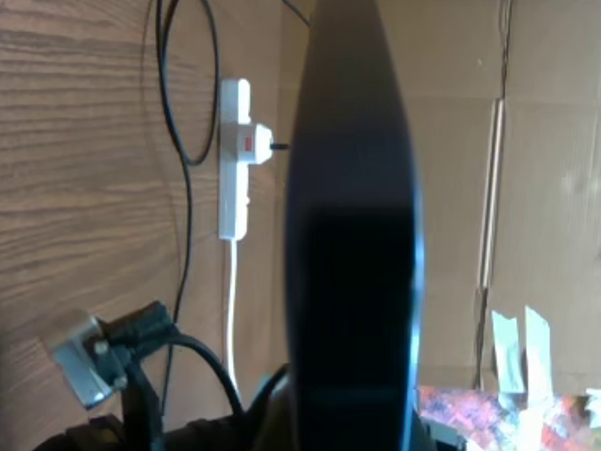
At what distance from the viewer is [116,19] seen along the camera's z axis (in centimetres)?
41.1

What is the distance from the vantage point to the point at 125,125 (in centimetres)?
43.4

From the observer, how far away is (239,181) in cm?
70.5

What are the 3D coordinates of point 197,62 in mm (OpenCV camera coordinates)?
(-109, -176, 589)

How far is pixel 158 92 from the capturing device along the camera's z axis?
49.5 centimetres

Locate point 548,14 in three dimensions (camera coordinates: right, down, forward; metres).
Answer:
(0.487, -0.414, 0.998)

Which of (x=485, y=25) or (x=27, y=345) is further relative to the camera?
(x=485, y=25)

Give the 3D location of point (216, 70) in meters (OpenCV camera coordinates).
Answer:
(-0.100, -0.187, 0.658)

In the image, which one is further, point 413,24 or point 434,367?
point 434,367

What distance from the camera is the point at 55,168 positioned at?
349 millimetres

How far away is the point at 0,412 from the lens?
31.4 centimetres

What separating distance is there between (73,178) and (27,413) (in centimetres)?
14.6

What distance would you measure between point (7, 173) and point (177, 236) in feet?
0.873

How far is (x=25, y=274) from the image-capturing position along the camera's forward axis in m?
0.327

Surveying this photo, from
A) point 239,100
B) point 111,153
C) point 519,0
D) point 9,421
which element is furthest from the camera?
point 519,0

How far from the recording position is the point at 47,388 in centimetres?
35.7

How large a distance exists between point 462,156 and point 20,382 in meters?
0.906

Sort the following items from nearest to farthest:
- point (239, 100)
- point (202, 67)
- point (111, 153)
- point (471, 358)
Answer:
point (111, 153), point (202, 67), point (239, 100), point (471, 358)

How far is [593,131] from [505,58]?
0.755 ft

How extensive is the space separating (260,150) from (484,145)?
1.839 ft

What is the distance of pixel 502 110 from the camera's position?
103.6cm

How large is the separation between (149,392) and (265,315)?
793mm

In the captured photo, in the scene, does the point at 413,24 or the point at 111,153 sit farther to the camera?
the point at 413,24
